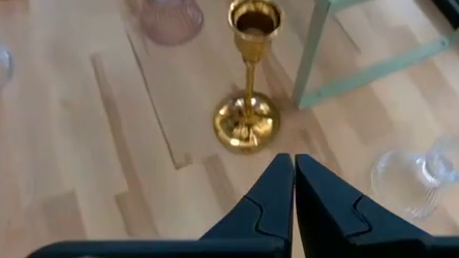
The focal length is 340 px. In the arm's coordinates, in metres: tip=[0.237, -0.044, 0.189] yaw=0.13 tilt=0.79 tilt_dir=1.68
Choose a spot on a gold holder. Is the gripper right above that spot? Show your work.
Gold holder: pixel (248, 92)
Going straight down, the gripper lands at: (276, 232)
Error right in the image ~ -0.024 m
Error up in the image ~ 0.101 m
Image right, in the arm's axes = (cos(yaw), sin(yaw)) = (cos(0.13), sin(0.13)) = (0.992, 0.130)
Image up, in the arm's axes = (-sin(yaw), cos(yaw)) = (-0.130, 0.992)
Move = error right * image right + error up * image up = -0.024 * (0.992, 0.130) + 0.101 * (-0.130, 0.992) = (-0.037, 0.097) m
New position = tip + move = (0.237, -0.044) + (-0.037, 0.097) = (0.200, 0.053) m
Length of the move = sqrt((-0.037)**2 + 0.097**2) = 0.104 m
Lined up (within 0.02 m)? 0.104 >= 0.02, so no
